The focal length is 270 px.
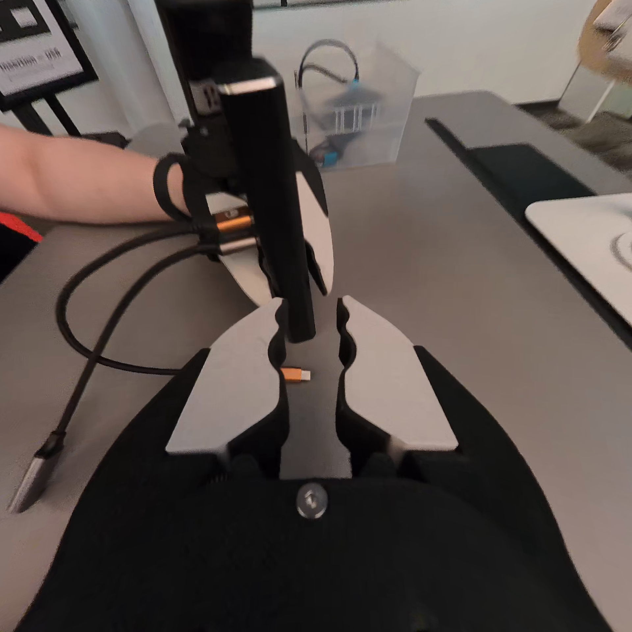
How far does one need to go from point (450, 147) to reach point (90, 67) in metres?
0.899

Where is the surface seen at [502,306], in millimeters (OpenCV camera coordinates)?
(163, -8, 232)

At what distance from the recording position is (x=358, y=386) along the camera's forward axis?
0.259 feet

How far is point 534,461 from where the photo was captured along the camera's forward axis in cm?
16.1

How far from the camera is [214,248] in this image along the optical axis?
0.519ft

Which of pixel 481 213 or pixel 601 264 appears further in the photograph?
pixel 481 213

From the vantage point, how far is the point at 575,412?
177 millimetres

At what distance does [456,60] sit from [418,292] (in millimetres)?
3055

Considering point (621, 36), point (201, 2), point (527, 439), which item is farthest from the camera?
point (621, 36)

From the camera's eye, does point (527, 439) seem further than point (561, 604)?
Yes

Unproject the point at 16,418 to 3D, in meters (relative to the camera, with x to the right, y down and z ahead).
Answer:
(-0.222, 0.076, 0.196)

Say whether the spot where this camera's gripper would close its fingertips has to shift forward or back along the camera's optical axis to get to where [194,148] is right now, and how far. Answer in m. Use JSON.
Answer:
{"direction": "forward", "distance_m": 0.042}

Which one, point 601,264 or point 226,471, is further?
point 601,264

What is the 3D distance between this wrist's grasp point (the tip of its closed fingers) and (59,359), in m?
0.237

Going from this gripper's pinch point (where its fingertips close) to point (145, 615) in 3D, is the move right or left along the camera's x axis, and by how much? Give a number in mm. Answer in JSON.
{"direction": "left", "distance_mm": 23}

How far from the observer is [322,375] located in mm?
204

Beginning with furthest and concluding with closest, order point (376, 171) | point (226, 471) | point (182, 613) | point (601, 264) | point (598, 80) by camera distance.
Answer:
point (598, 80) → point (376, 171) → point (601, 264) → point (226, 471) → point (182, 613)

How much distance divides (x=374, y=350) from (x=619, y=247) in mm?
325

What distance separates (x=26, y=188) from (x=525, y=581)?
1.671ft

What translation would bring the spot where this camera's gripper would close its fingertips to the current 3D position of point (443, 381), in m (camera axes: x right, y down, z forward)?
(0.040, 0.027, -0.064)

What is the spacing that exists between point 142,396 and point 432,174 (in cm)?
43.3

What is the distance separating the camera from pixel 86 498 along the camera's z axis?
5.4cm

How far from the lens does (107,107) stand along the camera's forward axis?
7.122 ft

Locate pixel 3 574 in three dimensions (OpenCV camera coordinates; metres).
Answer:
(-0.169, 0.140, 0.144)

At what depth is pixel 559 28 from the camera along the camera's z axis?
209.5cm

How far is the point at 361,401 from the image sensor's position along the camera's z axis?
0.074m

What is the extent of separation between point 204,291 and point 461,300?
0.244m
